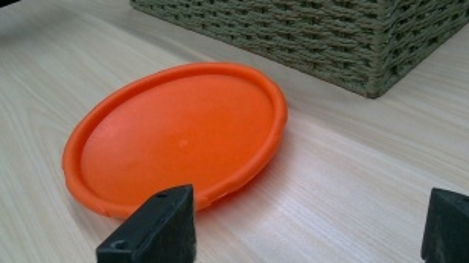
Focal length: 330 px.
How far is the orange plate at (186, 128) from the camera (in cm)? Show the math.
Real size: about 14.4 cm
Opposite edges: (64, 150), (282, 127)
Size in pixels = sqrt((282 - 64)^2 + (150 - 127)^2) = 219 px
Distance = focal length * real size / size in pixels = 330 * 14.4 / 219 = 21.7 cm
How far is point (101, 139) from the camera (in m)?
0.233
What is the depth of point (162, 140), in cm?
23.3
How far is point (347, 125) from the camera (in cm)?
22.7
